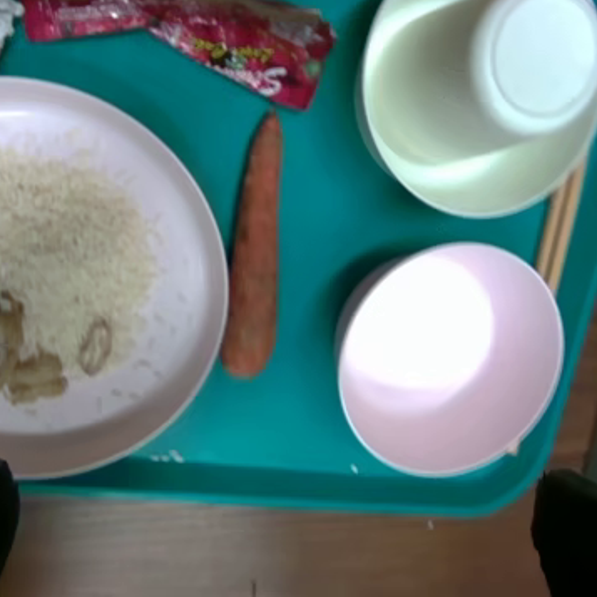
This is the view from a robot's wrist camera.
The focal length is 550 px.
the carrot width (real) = 2.1 centimetres.
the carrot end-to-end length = 13.0 centimetres.
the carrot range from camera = 26.5 centimetres.
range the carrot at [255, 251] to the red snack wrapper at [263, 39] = 9.6 centimetres.
